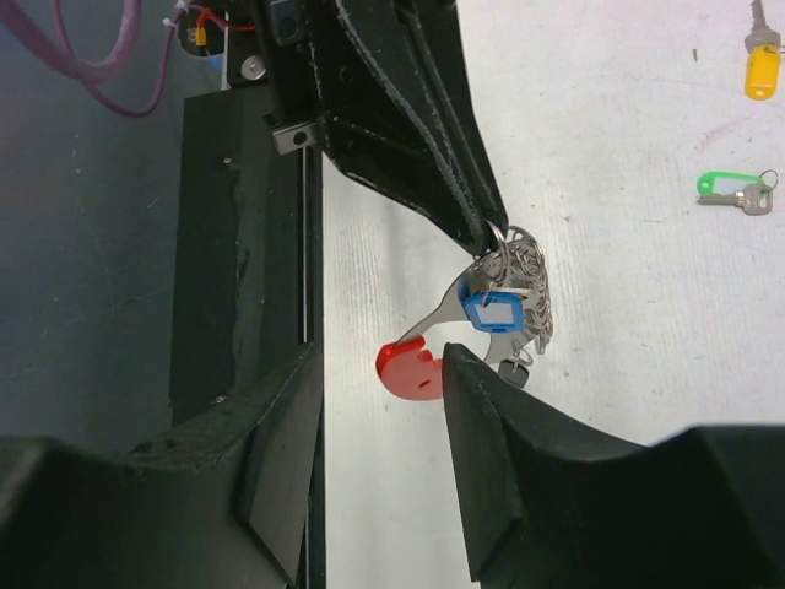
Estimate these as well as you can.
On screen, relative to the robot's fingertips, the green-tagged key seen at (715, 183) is higher.
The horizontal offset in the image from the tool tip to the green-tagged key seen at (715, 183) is 271 mm right.
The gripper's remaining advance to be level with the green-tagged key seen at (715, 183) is 240 mm.
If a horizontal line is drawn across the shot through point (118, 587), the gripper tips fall above it.
